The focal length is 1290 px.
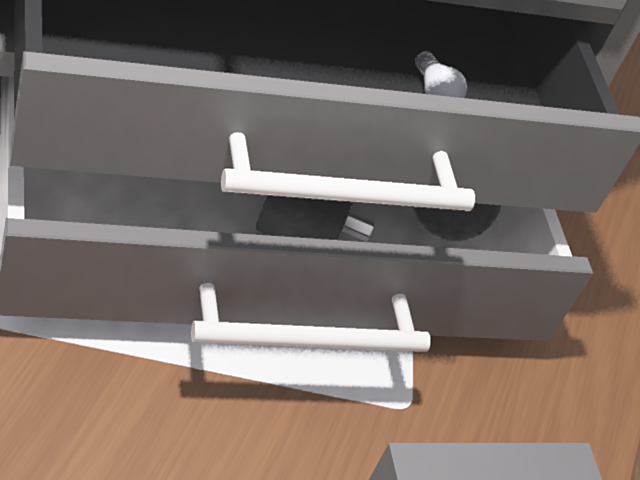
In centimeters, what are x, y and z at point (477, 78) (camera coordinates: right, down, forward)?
(9.6, -9.9, 78.6)

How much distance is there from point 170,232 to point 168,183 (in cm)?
11.8

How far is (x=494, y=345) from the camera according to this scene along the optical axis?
79.0 centimetres

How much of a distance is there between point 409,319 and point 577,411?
0.137 meters

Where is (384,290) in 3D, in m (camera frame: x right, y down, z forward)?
(0.036, 0.028, 0.715)

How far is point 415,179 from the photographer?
688 millimetres

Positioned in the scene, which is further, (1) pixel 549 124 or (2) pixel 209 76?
(1) pixel 549 124

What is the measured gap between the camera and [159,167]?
65.2 cm

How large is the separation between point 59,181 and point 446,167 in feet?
0.771

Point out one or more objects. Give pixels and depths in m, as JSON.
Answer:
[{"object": "bulb", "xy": [440, 77], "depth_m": 0.740}]

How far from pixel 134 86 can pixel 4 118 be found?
0.162m

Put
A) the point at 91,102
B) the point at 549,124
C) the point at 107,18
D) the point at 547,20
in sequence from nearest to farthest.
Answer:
1. the point at 91,102
2. the point at 549,124
3. the point at 107,18
4. the point at 547,20

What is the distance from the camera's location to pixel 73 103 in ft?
2.006

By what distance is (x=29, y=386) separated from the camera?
68.0cm

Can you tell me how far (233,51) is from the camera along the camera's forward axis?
2.428 ft

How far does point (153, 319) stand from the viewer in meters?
0.703

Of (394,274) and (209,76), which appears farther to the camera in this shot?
(394,274)

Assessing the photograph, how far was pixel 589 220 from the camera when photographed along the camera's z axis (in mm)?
893
